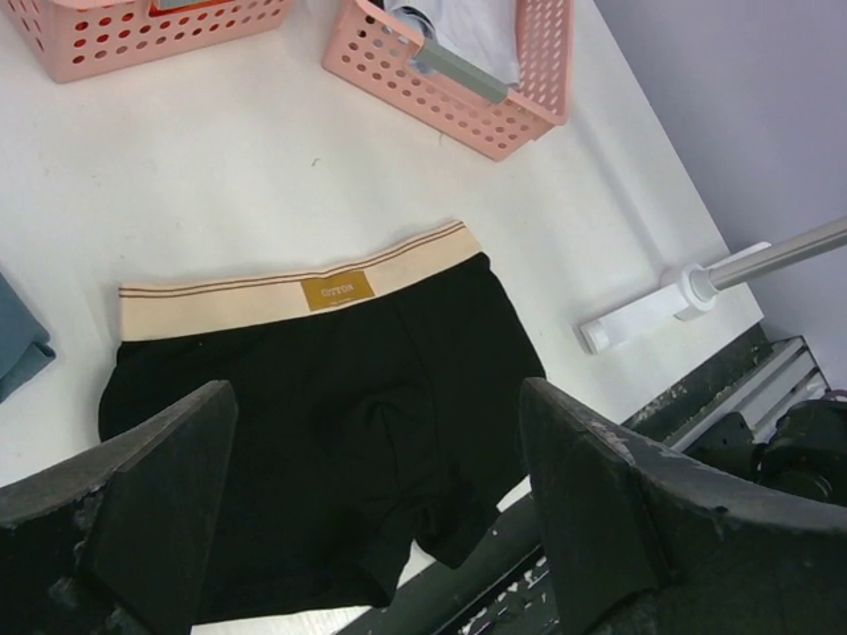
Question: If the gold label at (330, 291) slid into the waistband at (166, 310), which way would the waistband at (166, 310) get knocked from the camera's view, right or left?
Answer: left

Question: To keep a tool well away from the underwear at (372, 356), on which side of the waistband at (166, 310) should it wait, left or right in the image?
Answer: left

